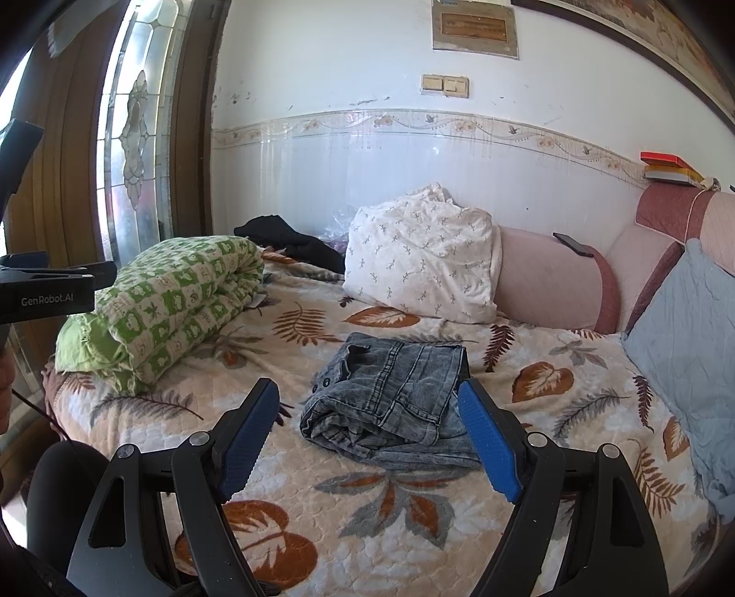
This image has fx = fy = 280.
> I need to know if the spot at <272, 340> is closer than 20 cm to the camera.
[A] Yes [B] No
[B]
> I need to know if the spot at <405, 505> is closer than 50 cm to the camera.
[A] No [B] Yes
[B]
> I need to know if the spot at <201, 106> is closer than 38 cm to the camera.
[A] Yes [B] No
[B]
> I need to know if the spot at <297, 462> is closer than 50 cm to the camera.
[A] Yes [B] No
[A]
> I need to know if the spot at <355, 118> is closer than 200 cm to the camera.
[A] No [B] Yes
[B]
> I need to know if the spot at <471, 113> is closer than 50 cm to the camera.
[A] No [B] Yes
[A]
